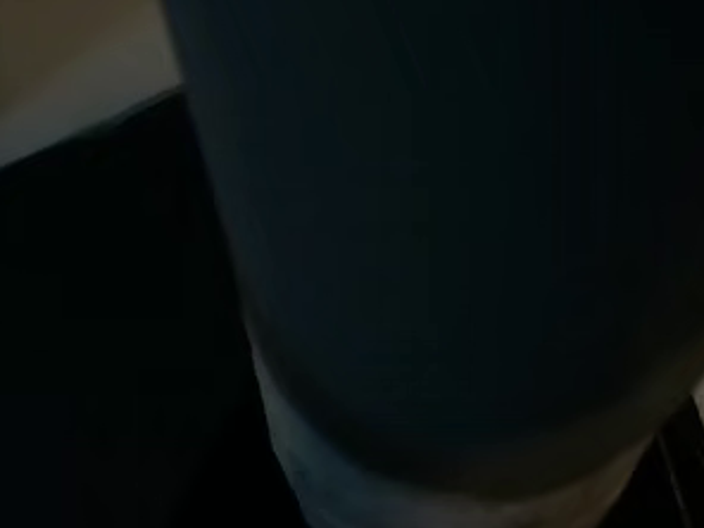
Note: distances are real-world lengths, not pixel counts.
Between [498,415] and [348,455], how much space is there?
11 mm

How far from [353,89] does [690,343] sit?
0.088ft

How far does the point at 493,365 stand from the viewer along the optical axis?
0.06 metres

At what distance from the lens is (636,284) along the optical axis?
0.168 feet

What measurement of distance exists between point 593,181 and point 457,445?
2.2cm

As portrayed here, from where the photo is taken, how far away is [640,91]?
0.04 meters

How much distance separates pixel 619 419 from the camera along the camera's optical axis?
0.06 metres

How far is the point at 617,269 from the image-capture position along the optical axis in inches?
1.98

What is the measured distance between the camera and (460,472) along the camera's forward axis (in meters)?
0.06

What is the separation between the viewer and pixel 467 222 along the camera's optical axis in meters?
0.05

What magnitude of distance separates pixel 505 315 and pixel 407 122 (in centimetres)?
1.3

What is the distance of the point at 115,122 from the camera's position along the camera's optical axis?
677 millimetres

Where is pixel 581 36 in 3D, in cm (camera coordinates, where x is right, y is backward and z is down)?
(1.0, -4.2, -1.0)

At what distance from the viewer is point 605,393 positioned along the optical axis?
5.8cm

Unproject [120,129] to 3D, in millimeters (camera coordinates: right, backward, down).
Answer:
(-162, -679, -95)

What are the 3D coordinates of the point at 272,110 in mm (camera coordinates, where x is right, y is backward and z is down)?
(-4, -50, -8)
